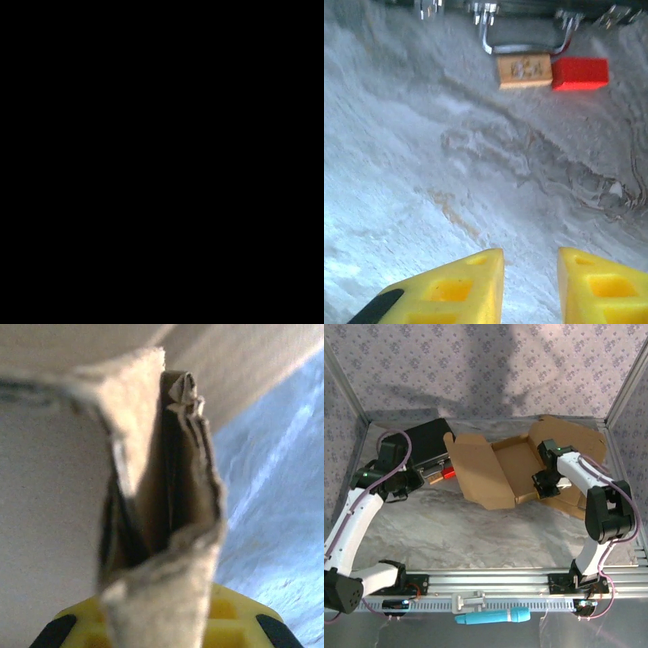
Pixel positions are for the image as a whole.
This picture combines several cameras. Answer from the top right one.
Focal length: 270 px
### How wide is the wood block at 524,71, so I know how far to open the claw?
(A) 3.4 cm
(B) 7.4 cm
A

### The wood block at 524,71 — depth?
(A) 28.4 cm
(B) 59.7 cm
A

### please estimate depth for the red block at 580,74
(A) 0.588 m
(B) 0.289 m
B

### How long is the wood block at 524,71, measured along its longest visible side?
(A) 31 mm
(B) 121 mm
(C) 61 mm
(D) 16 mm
C

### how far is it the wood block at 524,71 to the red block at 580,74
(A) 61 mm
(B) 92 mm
A

